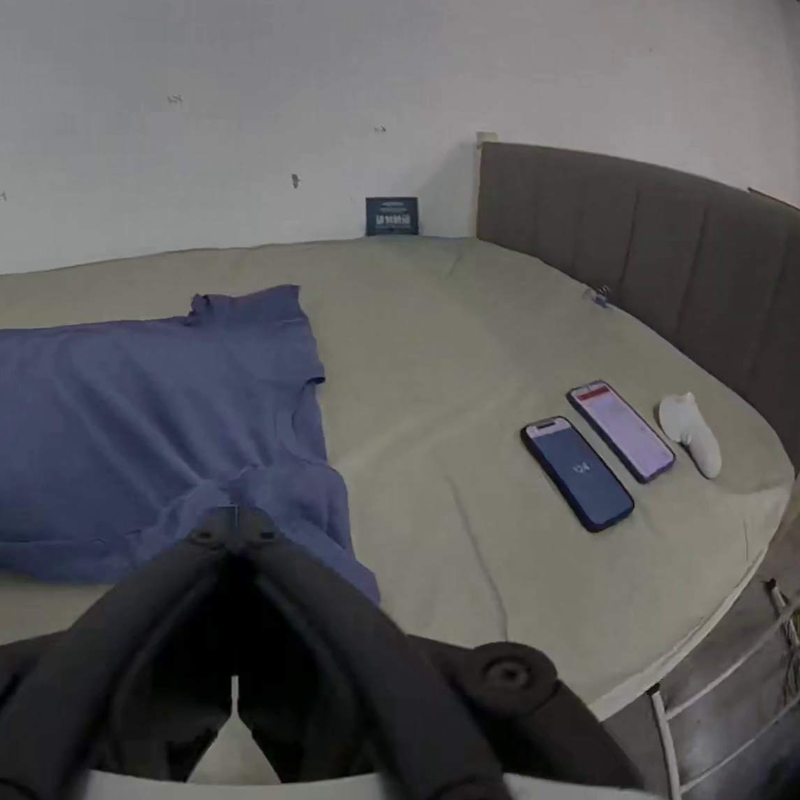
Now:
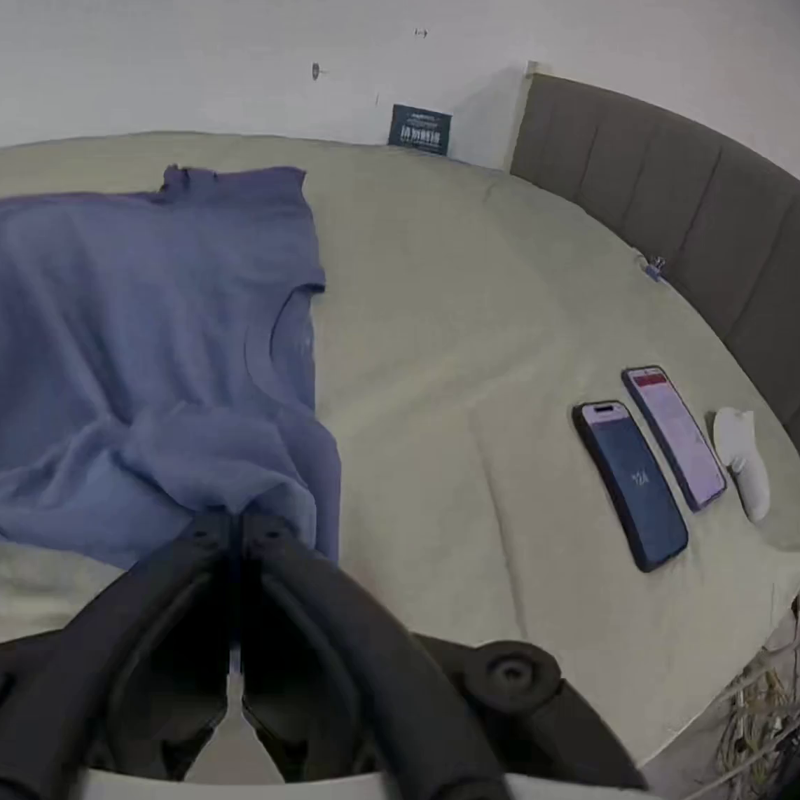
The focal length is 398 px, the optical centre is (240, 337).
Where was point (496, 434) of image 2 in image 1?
[457, 459]
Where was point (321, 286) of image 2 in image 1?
[322, 378]
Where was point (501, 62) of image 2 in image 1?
[454, 138]
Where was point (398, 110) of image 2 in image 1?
[370, 202]
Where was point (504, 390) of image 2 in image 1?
[462, 428]
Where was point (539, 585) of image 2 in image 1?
[499, 549]
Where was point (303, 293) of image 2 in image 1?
[310, 384]
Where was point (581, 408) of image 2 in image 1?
[526, 428]
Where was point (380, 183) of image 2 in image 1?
[360, 279]
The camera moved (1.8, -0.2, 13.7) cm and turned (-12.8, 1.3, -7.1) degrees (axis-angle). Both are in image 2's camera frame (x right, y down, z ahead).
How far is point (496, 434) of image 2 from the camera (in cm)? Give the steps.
Same point in image 1: (457, 459)
Lens distortion: too large to triangulate
Estimated depth ≈ 23.4 cm
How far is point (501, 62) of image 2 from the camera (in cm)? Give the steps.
Same point in image 1: (454, 138)
Lens distortion: too large to triangulate
Estimated depth ≈ 77.3 cm
